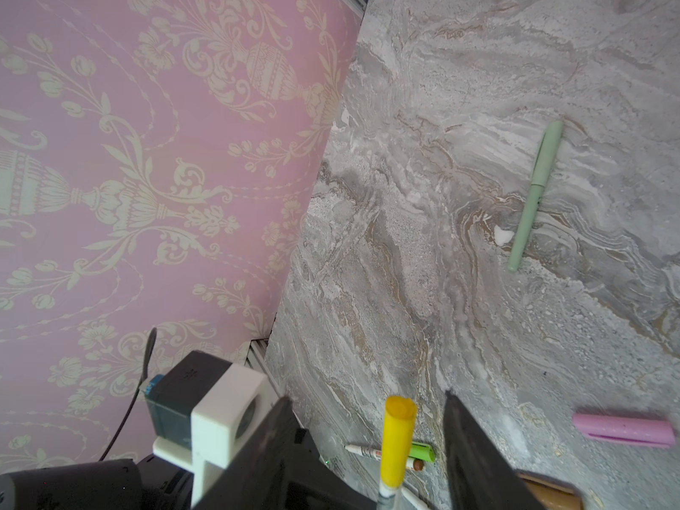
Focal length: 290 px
Prompt: From the camera's view, which of right or left makes the statement 'the pink tube lies to the ___ of the white pen at (418, 466)' untrue?
Response: Left.

Prompt: Swiping the sage-green pen at (548, 147) toward the gripper: left or right, from the camera's view?
Response: Left.

Prompt: To widen the gap between the white pen at (418, 466) and the pink tube by nudging only the pink tube, which side of the pink tube do you touch, right or left, in the camera's view?
Response: Left.

Prompt: When listing objects in order starting from the image's right edge, does the sage-green pen at (548, 147) come after or before the gripper?
Response: Before.

Prompt: Suppose the image is rotated 180 degrees. Which of the white pen at (418, 466) or the sage-green pen at (548, 147) would end up nearer the bottom edge?
Response: The sage-green pen.

Prompt: For a loop over y counting up from 0 in top-left-origin pixel coordinates, which is reached first, the sage-green pen at (548, 147) or the pink tube?
Response: The sage-green pen.

